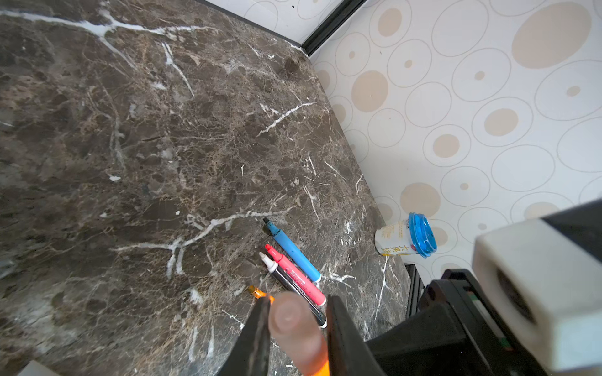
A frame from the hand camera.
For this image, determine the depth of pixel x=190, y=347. 18.1 centimeters.
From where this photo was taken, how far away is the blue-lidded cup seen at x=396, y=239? 47.8 centimeters.
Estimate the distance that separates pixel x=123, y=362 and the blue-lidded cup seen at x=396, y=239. 47.7 centimeters.
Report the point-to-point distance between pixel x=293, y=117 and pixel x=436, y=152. 40.7 centimeters.
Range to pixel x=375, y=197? 69.2 centimeters.
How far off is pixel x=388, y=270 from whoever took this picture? 52.5 centimeters.
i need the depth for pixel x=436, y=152 56.9 centimeters.
